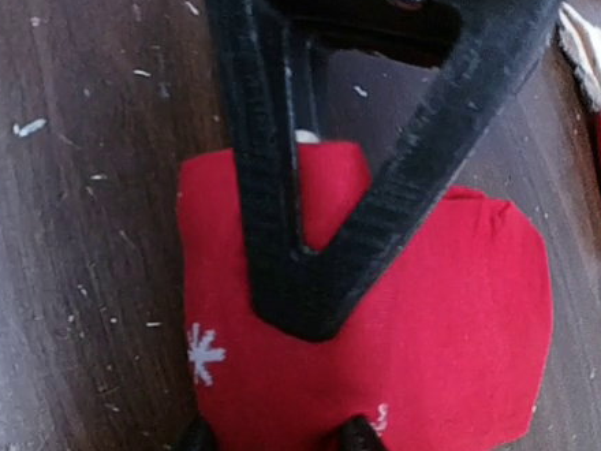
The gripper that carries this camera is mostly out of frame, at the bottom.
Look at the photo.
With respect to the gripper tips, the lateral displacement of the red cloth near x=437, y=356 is 4.6 cm to the right.
